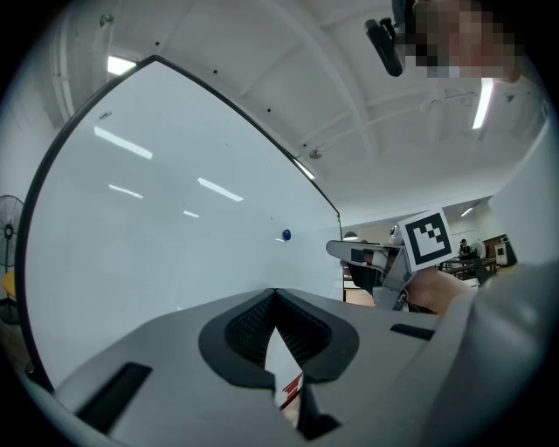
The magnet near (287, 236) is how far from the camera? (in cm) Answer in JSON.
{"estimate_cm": 35.5}
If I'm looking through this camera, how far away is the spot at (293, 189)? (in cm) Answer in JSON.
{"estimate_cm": 43.3}
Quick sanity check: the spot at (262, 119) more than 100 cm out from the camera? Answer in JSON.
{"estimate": true}
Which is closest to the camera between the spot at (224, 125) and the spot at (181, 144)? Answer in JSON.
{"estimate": "spot at (181, 144)"}
